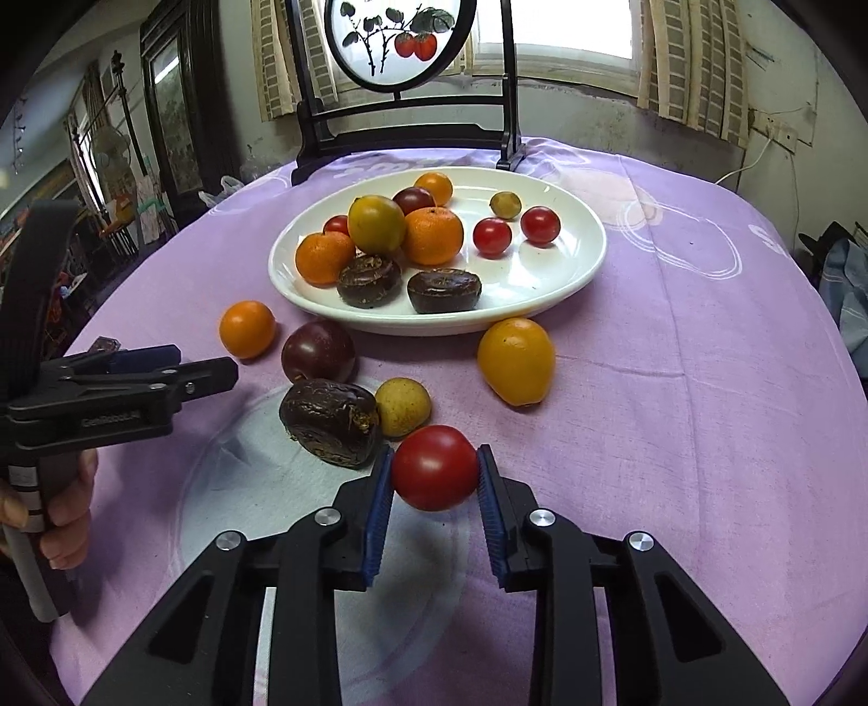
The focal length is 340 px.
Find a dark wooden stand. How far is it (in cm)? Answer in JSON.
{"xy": [404, 136], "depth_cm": 42.4}
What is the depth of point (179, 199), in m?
1.220
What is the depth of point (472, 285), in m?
0.176
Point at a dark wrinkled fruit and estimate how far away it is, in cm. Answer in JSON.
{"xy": [330, 422], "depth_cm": 12.7}
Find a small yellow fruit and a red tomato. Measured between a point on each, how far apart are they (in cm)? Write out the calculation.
Small yellow fruit: at (403, 408), depth ≈ 14.4 cm
Red tomato: at (435, 468), depth ≈ 10.4 cm
Offset in the image plane ≈ 2.1 cm
Depth offset = 14.4 - 10.4 = 4.0 cm
Straight-line distance = sqrt(offset in the image plane^2 + depth offset^2) = sqrt(2.1^2 + 4.0^2) = 4.5 cm
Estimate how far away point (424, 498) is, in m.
0.105
